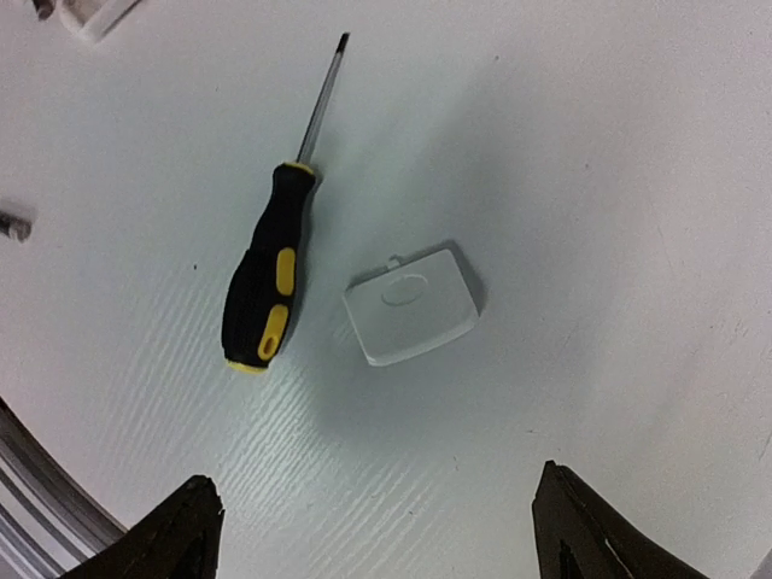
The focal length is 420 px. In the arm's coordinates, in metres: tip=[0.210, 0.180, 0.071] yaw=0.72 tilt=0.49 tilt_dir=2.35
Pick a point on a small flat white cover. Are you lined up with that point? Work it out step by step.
Small flat white cover: pixel (410, 305)
Where the gripper would land: (380, 416)
Offset right in the picture ≈ 0.012 m
Offset up in the picture ≈ 0.048 m
Picture right, in the arm's axes = (cos(yaw), sin(yaw)) = (cos(0.72), sin(0.72)) = (0.752, 0.659)
Picture up, in the arm's axes = (-sin(yaw), cos(yaw)) = (-0.659, 0.752)
Move = offset right · picture right + offset up · picture up = 0.012 · (0.752, 0.659) + 0.048 · (-0.659, 0.752) = (-0.023, 0.044) m
New position = tip + move = (0.210, 0.180) + (-0.023, 0.044) = (0.187, 0.224) m
Distance to move = √((-0.023)² + 0.044²) = 0.050 m
Lined up (within 0.02 m)? 0.050 ≥ 0.02, so no
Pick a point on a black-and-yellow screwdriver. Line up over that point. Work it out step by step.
Black-and-yellow screwdriver: pixel (272, 278)
Where the gripper would land: (380, 416)
Offset right in the picture ≈ -0.039 m
Offset up in the picture ≈ 0.058 m
Picture right, in the arm's axes = (cos(yaw), sin(yaw)) = (cos(0.72), sin(0.72)) = (0.752, 0.659)
Picture up, in the arm's axes = (-sin(yaw), cos(yaw)) = (-0.659, 0.752)
Move = offset right · picture right + offset up · picture up = -0.039 · (0.752, 0.659) + 0.058 · (-0.659, 0.752) = (-0.068, 0.018) m
New position = tip + move = (0.210, 0.180) + (-0.068, 0.018) = (0.142, 0.198) m
Distance to move = √((-0.068)² + 0.018²) = 0.070 m
Lined up already (within 0.02 m)? 0.070 ≥ 0.02, so no
